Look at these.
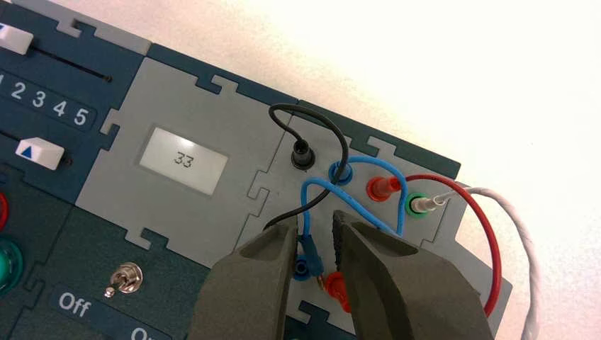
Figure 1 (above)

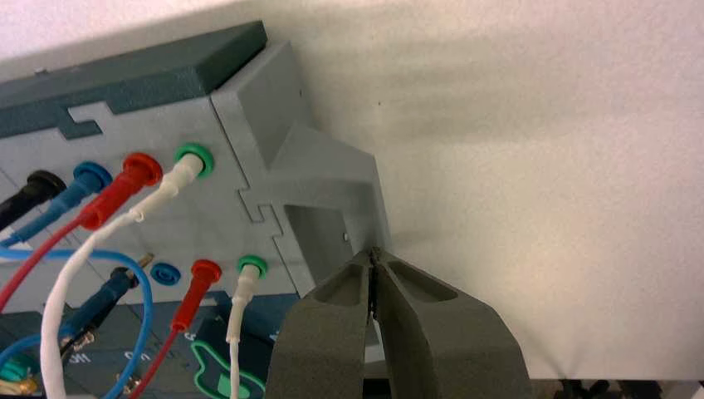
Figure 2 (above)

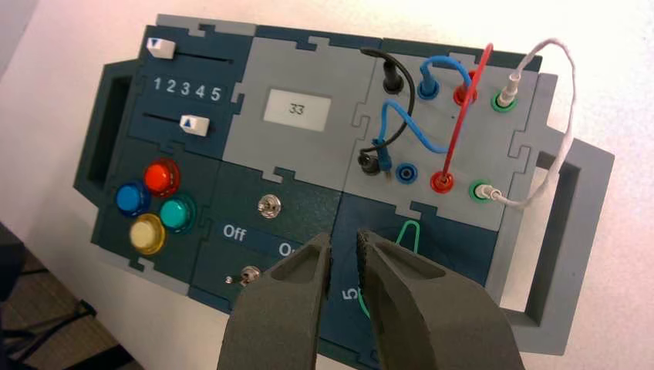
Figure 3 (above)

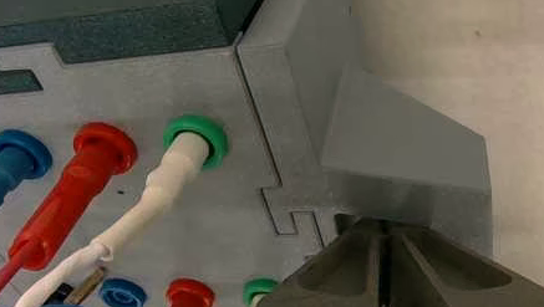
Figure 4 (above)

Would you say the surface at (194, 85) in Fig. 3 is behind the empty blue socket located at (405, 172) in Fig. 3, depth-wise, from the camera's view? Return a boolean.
True
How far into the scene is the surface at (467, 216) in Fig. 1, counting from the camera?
About 0.254 m.
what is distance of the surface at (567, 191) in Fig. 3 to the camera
Close to 0.196 m.
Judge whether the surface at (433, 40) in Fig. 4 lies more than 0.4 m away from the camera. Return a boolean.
False
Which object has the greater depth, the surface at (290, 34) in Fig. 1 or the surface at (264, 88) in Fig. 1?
It's the surface at (290, 34) in Fig. 1.
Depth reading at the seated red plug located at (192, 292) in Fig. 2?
About 0.153 m from the camera.
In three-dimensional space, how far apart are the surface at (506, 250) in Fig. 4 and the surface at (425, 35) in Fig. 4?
Around 0.122 m, point to point.
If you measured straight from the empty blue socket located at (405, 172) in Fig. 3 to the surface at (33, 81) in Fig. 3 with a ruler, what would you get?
Roughly 0.535 m in a straight line.
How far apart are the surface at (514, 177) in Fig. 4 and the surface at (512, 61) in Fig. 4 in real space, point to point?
It's about 0.057 m.
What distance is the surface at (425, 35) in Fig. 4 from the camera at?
Maybe 0.179 m.
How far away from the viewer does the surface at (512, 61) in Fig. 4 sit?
I'd estimate 0.177 m.
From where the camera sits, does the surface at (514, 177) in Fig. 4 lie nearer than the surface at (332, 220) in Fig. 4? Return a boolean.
False
